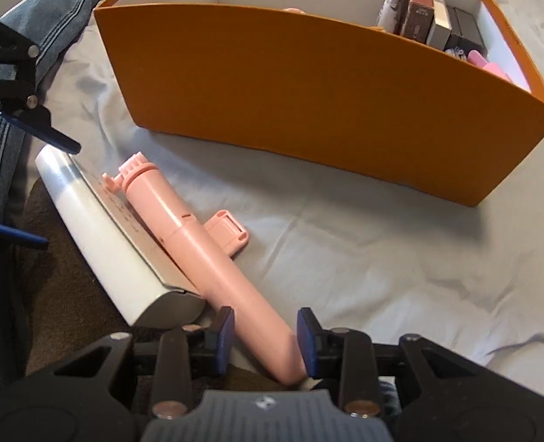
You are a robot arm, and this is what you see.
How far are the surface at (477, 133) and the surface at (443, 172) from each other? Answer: approximately 4.5 centimetres
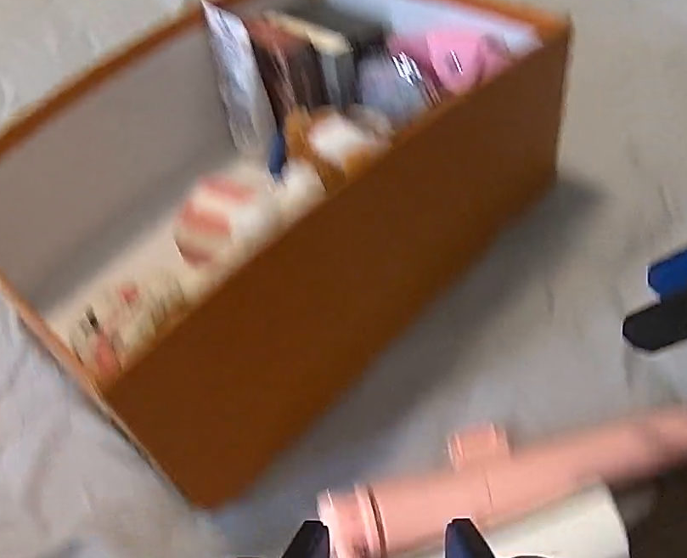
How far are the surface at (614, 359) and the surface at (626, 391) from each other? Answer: approximately 1.9 centimetres
